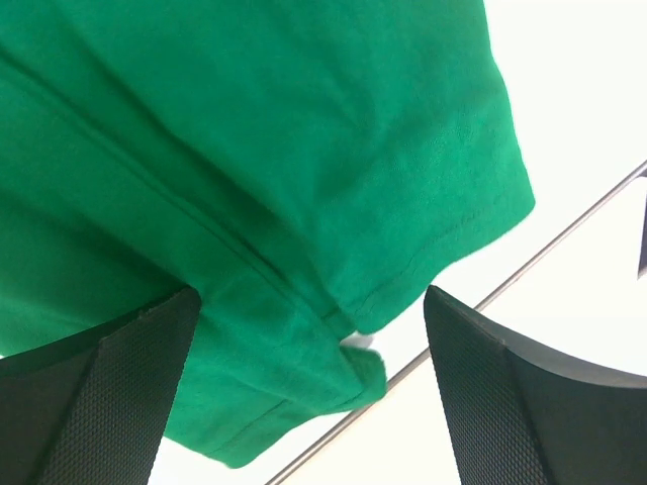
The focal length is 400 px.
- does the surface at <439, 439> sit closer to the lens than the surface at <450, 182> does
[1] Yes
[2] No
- 2
